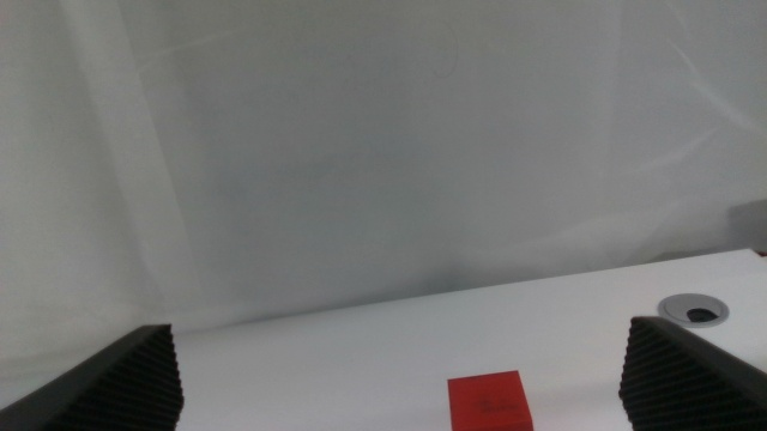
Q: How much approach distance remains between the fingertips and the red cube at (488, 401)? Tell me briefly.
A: The gripper's remaining advance to be level with the red cube at (488, 401) is 0.19 m.
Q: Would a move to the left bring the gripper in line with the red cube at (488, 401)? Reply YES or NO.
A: NO
